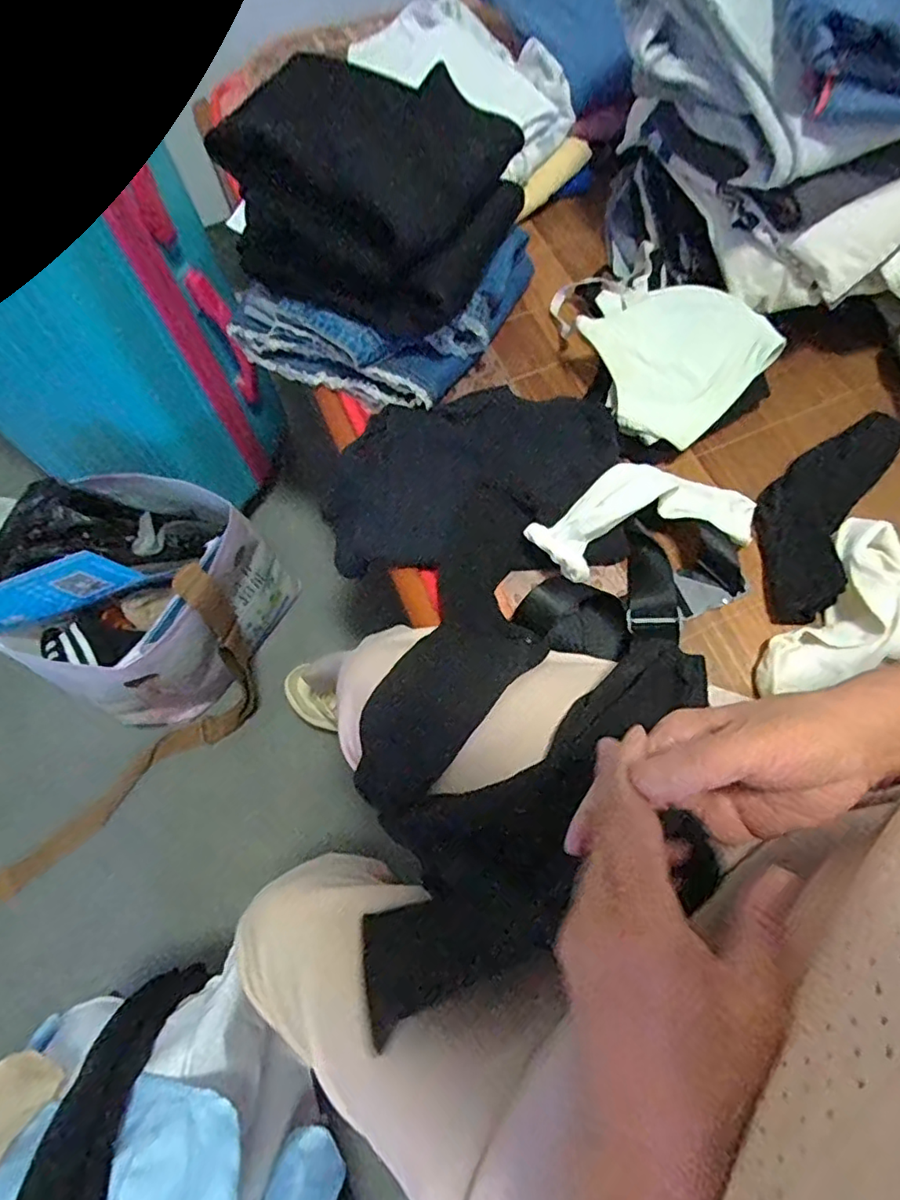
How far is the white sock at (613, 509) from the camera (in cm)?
53.8
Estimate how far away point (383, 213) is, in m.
0.50
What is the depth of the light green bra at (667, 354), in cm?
59.8
